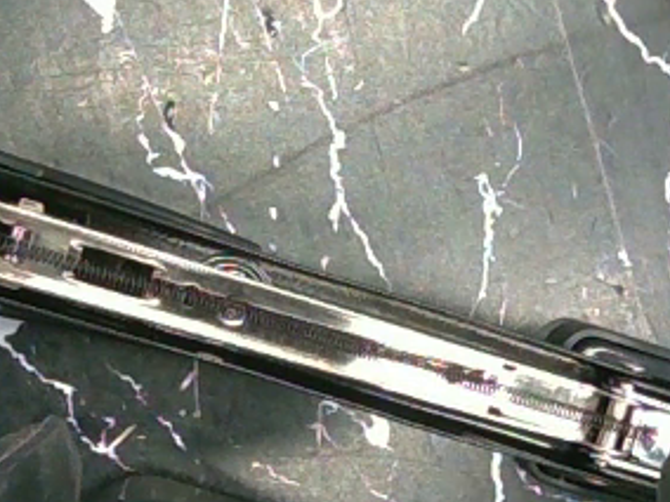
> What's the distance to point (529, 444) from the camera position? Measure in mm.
around 208 mm
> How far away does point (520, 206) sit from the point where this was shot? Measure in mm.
around 225 mm
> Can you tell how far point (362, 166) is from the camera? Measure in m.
around 0.217 m
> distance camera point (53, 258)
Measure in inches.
around 7.0 in
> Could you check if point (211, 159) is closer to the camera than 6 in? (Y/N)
N
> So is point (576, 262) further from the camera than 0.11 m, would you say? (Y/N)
Y
